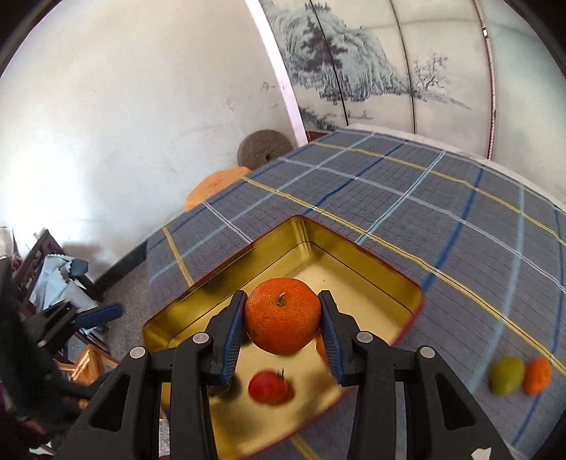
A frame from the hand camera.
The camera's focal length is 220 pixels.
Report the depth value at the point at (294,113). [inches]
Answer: 61.9 inches
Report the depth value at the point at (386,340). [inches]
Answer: 6.7 inches
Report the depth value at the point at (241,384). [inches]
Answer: 7.0 inches
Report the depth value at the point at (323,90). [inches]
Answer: 47.0 inches
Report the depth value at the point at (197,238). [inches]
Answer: 14.9 inches
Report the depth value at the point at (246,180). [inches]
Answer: 19.1 inches
